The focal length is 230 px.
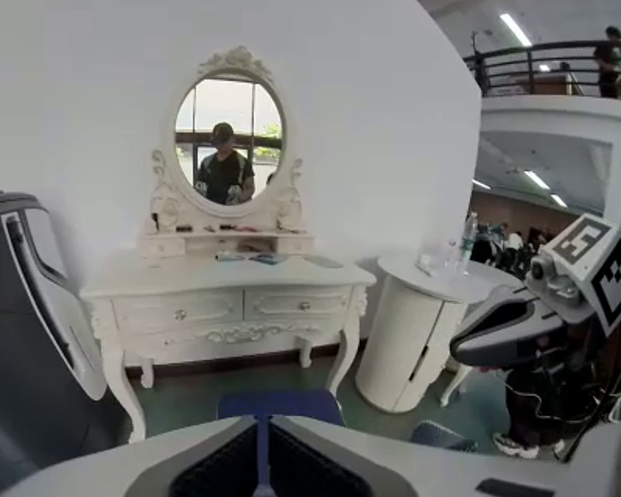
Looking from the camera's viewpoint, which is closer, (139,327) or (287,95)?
(139,327)

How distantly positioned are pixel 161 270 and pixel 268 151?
0.68 metres

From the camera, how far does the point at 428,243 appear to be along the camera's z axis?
1656 millimetres

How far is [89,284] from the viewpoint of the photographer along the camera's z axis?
1.646 ft

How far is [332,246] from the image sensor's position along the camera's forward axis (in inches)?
50.70

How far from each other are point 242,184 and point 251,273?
0.47 meters

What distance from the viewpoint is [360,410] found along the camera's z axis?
43.49 inches

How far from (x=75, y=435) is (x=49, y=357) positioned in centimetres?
29.5

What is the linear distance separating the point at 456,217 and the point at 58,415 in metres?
2.46

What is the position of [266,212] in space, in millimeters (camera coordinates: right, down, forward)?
(-193, -166, 1069)

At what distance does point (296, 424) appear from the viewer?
81mm

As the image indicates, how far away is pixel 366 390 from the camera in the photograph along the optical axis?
1.18 m

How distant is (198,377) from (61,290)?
2.946ft

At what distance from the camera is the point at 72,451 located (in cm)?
31.7

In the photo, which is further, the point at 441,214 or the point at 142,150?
the point at 441,214

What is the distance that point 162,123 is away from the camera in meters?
0.80

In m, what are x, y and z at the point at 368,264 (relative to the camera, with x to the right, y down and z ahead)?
(0.348, 0.087, 1.436)

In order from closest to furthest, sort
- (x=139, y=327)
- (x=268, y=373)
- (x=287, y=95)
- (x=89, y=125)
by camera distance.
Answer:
(x=139, y=327), (x=89, y=125), (x=287, y=95), (x=268, y=373)

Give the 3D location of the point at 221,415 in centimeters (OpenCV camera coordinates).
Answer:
(-24.6, 47.5, 52.8)

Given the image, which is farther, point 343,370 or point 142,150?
point 343,370

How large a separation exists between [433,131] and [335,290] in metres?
1.29

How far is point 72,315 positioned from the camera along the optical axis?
538 mm

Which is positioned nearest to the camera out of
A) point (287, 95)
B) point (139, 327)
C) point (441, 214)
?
point (139, 327)
